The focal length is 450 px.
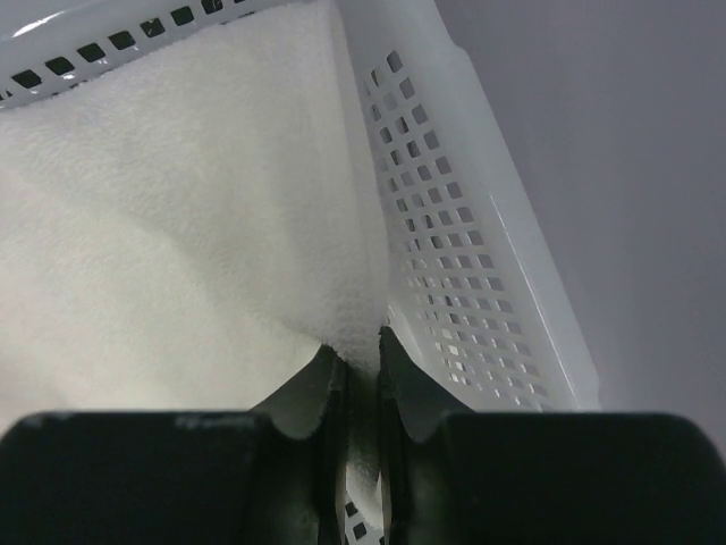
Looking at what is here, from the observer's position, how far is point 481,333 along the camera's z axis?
0.681 feet

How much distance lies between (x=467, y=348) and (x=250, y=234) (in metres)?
0.121

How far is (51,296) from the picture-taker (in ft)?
0.572

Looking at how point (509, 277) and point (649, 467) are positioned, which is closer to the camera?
point (649, 467)

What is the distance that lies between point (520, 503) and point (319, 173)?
0.505ft

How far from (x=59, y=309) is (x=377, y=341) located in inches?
5.27

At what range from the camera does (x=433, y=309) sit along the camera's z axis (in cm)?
23.5

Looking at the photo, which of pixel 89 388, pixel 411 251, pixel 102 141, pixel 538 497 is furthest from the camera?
pixel 411 251

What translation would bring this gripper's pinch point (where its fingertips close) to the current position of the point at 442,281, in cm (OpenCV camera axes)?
(3.8, -1.8, 6.3)

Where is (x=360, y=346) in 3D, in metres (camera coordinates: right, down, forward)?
(-0.002, 0.020, 0.131)

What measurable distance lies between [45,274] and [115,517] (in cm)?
18.0

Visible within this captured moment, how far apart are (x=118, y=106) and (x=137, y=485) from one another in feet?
0.552

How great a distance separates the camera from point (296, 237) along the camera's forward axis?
0.550 feet

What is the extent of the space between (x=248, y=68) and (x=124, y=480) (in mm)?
165

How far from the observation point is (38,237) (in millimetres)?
168

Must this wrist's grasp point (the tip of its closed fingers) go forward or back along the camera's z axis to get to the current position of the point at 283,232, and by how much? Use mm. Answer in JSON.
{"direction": "forward", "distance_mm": 21}

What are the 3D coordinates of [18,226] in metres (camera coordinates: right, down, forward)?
(-0.132, -0.019, 0.166)

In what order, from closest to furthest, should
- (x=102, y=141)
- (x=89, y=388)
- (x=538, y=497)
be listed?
1. (x=538, y=497)
2. (x=102, y=141)
3. (x=89, y=388)

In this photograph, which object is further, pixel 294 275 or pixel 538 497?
pixel 294 275

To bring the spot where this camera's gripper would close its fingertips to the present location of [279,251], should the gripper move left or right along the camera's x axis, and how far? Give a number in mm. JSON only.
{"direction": "left", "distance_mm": 32}

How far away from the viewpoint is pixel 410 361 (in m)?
0.108

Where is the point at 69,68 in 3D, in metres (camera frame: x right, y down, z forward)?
(-0.100, -0.070, 0.147)

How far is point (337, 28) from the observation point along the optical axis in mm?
169

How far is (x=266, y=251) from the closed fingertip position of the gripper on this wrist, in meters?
0.053

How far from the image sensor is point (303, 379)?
0.096m

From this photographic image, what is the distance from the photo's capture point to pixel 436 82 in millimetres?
149

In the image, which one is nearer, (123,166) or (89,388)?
(123,166)
